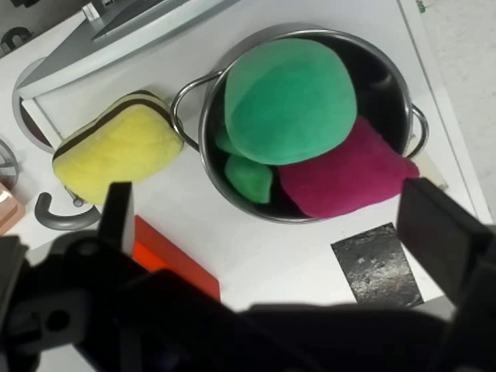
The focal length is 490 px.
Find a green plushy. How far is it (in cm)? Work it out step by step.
Pixel: (289, 84)
Edges: (225, 113), (353, 88)
Size in pixels = sqrt((353 - 225)^2 + (113 - 88)^2) = 130 px
Physical size ≈ 6.1 cm
Distance from the camera = focal length * physical size / size in pixels = 490 * 6.1 / 130 = 23.0 cm
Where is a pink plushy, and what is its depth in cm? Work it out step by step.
Pixel: (351, 178)
Edges: (297, 206), (391, 148)
Size in pixels = sqrt((391 - 297)^2 + (206 - 148)^2) = 110 px
Physical size ≈ 5.9 cm
Distance from the camera = focal length * physical size / size in pixels = 490 * 5.9 / 110 = 26.3 cm
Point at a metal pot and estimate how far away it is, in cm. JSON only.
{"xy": [386, 108], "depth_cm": 28.5}
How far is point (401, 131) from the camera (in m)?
0.286
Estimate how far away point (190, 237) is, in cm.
38.4
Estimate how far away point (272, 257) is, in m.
0.384
